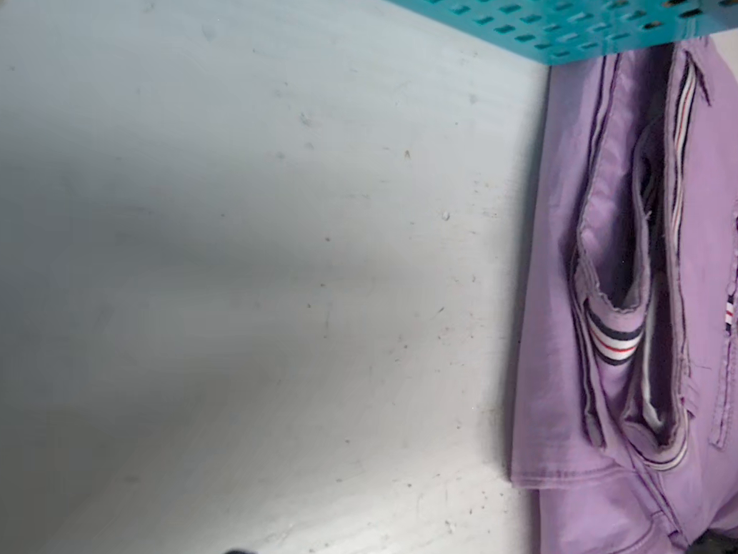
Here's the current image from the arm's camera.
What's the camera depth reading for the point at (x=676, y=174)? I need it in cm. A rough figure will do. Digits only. 19
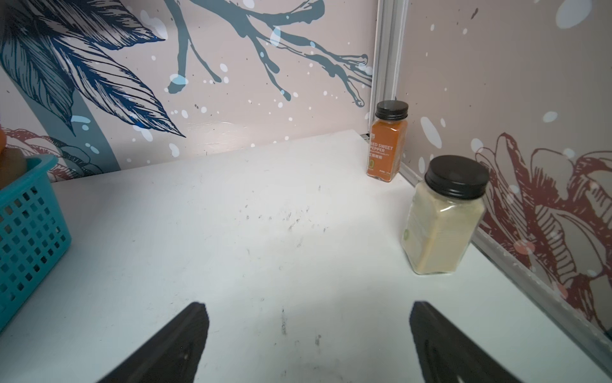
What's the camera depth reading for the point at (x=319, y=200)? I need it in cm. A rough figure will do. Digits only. 32
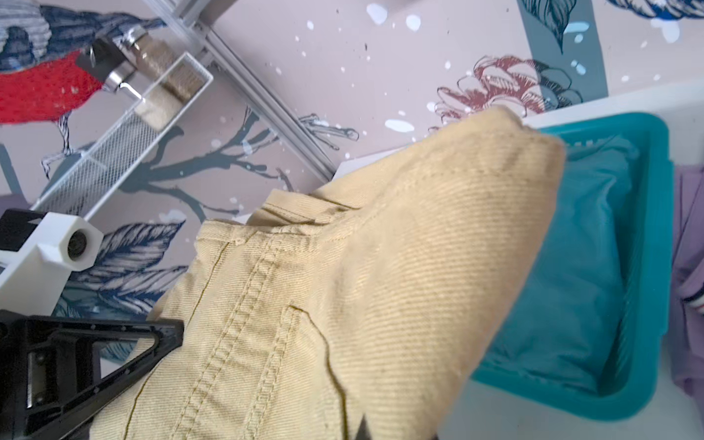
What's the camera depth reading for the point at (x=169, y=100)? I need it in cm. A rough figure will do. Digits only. 60
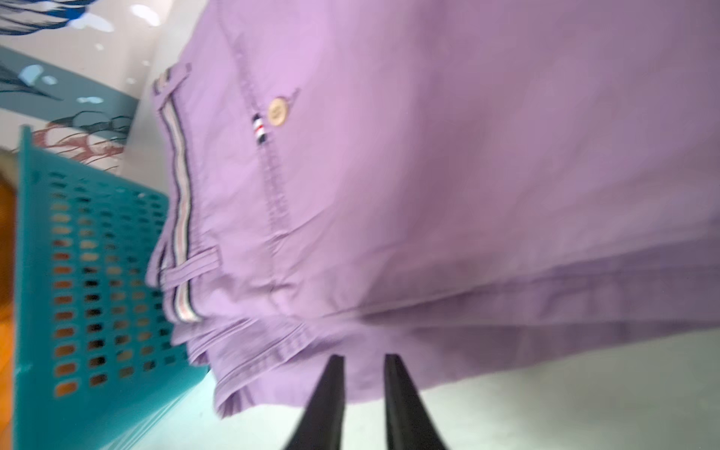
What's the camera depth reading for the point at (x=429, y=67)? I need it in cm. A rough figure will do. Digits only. 10
